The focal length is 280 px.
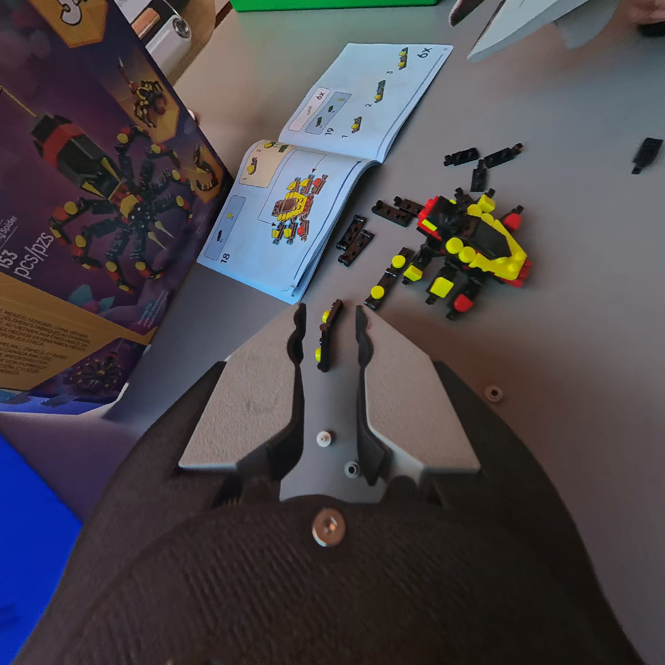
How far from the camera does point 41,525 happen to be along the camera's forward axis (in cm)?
15.4

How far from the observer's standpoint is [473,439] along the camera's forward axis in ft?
0.227

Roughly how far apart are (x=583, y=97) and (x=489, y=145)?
66 millimetres

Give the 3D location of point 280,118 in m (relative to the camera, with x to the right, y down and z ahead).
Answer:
(-0.049, -0.200, 0.261)

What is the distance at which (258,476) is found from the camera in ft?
0.209

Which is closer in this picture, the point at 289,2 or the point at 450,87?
the point at 450,87

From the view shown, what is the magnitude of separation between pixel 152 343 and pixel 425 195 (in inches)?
8.86

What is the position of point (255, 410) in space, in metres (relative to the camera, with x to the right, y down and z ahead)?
(-0.021, 0.021, 0.076)

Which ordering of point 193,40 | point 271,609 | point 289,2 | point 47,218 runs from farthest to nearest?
point 289,2
point 193,40
point 47,218
point 271,609

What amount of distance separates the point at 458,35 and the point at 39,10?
286 mm

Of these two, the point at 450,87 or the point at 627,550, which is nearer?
the point at 627,550

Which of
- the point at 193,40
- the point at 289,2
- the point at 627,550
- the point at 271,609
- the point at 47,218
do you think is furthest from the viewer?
the point at 289,2

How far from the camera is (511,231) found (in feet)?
0.553

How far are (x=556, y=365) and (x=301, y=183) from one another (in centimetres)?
19.3

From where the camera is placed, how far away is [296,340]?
0.106 metres

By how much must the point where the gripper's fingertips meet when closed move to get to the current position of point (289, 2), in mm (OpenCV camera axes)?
(-48, -358, 163)

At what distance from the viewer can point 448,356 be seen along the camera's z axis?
6.08 inches

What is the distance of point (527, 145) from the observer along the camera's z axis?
0.611 ft

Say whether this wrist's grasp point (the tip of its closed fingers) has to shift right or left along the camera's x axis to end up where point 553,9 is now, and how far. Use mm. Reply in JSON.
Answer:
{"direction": "right", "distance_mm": 113}

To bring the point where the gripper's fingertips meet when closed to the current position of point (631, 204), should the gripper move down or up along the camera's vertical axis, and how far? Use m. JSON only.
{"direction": "up", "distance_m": 0.057}

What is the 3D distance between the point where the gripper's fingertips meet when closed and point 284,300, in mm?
53

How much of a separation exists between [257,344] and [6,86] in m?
0.155

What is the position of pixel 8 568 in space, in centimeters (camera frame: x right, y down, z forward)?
(-14.3, 10.4, 12.3)

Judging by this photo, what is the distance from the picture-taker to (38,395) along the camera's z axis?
0.521ft

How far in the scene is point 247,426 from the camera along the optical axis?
72 mm

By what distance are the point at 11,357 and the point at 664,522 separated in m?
0.305

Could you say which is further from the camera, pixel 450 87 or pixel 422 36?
pixel 422 36
